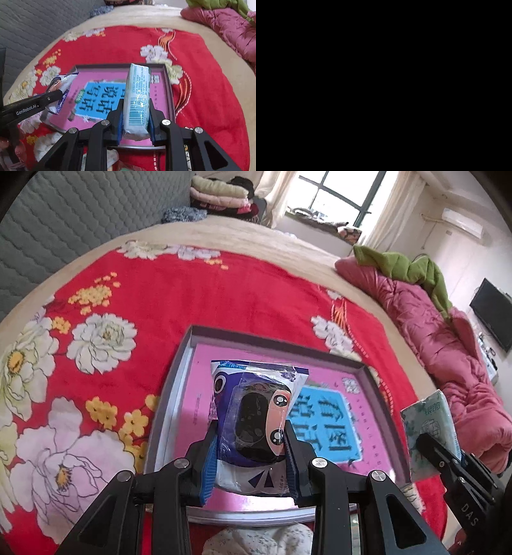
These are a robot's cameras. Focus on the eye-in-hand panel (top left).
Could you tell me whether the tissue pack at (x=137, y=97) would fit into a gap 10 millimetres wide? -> no
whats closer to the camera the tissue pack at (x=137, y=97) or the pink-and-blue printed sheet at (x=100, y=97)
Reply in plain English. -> Pretty sure it's the tissue pack.
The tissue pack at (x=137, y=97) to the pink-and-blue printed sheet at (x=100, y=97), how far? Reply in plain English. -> My estimate is 190 millimetres.
